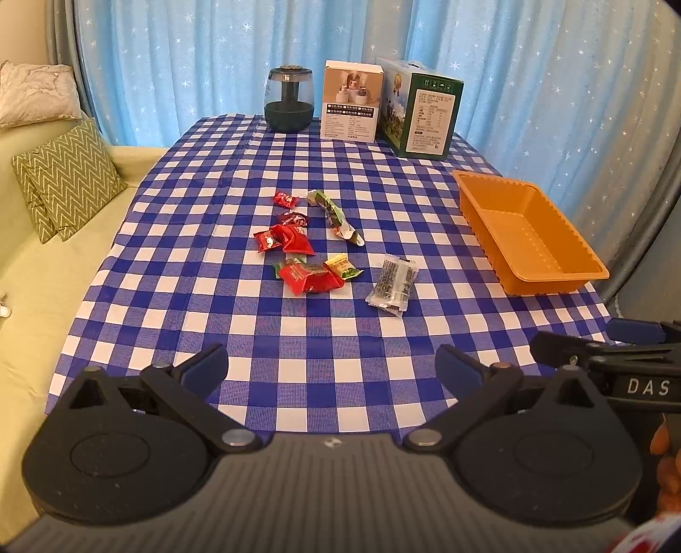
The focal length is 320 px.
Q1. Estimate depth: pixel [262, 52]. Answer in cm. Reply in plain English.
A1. Roughly 84.2cm from the viewpoint.

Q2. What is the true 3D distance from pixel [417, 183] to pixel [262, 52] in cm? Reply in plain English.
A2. About 70.8cm, straight-line.

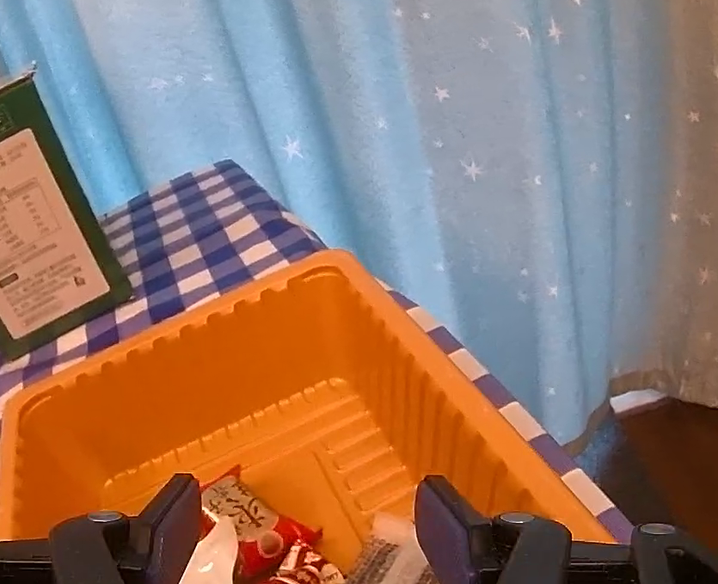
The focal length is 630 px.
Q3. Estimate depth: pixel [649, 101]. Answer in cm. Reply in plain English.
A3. Roughly 86.5cm from the viewpoint.

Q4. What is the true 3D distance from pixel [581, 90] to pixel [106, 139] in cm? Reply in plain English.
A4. About 61.8cm, straight-line.

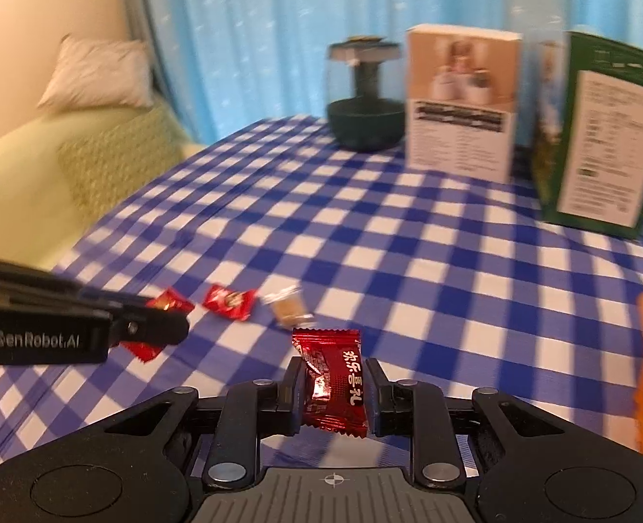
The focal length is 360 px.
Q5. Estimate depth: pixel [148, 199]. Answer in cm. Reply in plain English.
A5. Roughly 46.8cm from the viewpoint.

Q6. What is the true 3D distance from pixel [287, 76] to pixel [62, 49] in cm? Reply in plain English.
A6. About 101.1cm, straight-line.

